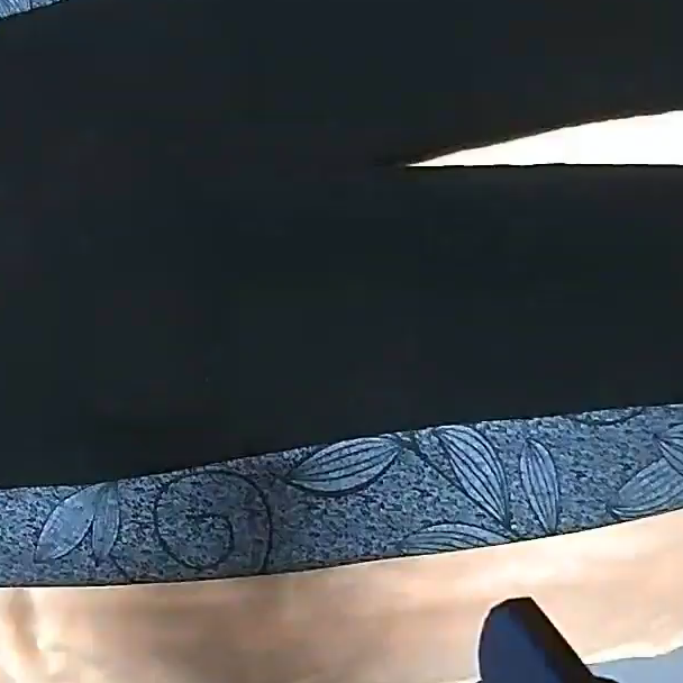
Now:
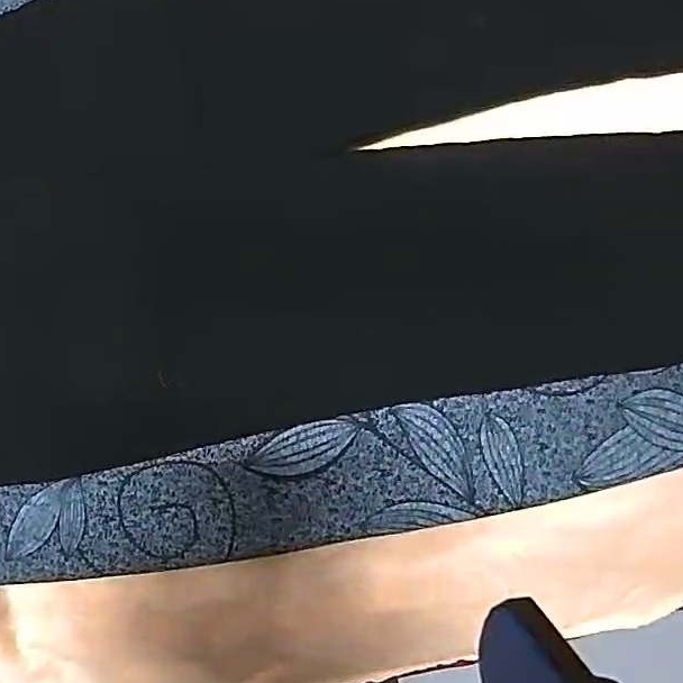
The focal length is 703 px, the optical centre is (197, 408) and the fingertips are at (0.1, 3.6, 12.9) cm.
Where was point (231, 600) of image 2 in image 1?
[263, 612]
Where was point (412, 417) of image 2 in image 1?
[455, 439]
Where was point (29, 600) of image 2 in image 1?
[53, 603]
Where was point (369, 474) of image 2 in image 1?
[408, 494]
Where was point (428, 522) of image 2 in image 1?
[463, 545]
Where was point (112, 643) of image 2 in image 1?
[138, 649]
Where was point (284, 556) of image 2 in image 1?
[319, 571]
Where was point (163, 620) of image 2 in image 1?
[192, 629]
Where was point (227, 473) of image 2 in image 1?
[267, 485]
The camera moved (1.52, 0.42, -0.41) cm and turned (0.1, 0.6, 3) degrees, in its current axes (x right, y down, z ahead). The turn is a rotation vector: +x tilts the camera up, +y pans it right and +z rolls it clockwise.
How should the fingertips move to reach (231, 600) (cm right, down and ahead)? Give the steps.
Match in image 1: (263, 612)
Lens distortion: small
Without the rotation = (263, 612) rotated by (-0.1, -0.6, -3) degrees = (266, 610)
Shift in x = 266 − 231 = 35 px
Pixels from centre = 266 − 197 = 69 px
Depth = (focal length × move right − pixels from centre × move ahead) / shift = (703 × 1.52 − 69 × (-0.41)) / 35 = (1068.56 − (-28.29)) / 35 = 1096.85 / 35 = 31.3 cm
Right of the camera ≈ 1.6 cm
Down from the camera ≈ 8.8 cm
From the fingertips = (right, down, depth) − fingertips = (1.6, 8.8, 31.3) − (0.1, 3.6, 12.9) = (1.5, 5.2, 18.4) cm
Would the fingertips close on that exact spot? no
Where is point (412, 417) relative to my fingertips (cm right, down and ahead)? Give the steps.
Match in image 1: (455, 439)
Lens distortion: too large to triangulate
Depth by eye ≈ 28.3 cm
Right of the camera ≈ 9.0 cm
Down from the camera ≈ 0.4 cm
From the fingertips = (right, down, depth) − fingertips = (9.0, 0.4, 28.3) − (0.1, 3.6, 12.9) = (8.9, -3.2, 15.4) cm
Would the fingertips close on that exact spot? no
